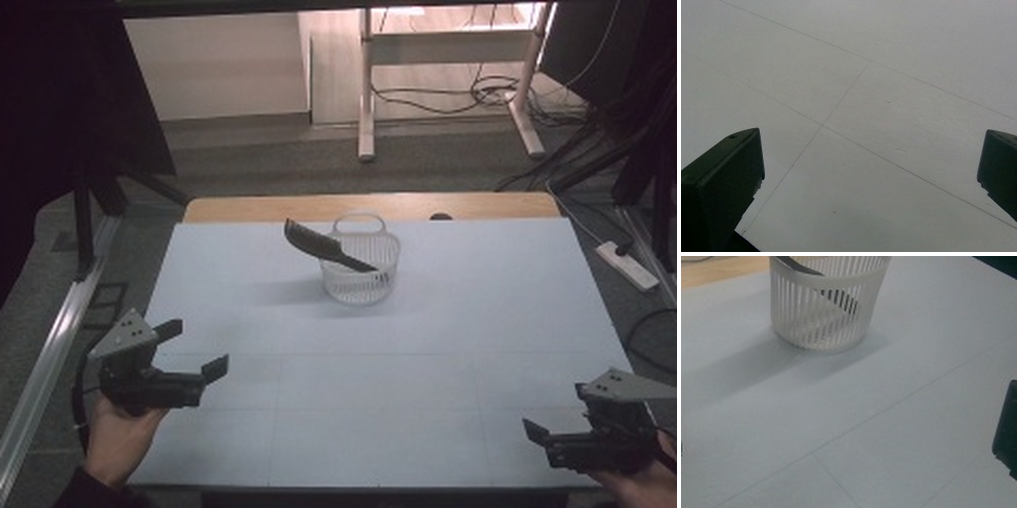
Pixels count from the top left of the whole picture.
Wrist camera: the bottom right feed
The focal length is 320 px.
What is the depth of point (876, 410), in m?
0.32
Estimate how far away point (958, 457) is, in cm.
29.8
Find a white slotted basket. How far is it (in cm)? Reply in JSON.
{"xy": [829, 300], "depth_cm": 31.5}
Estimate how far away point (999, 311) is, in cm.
49.2
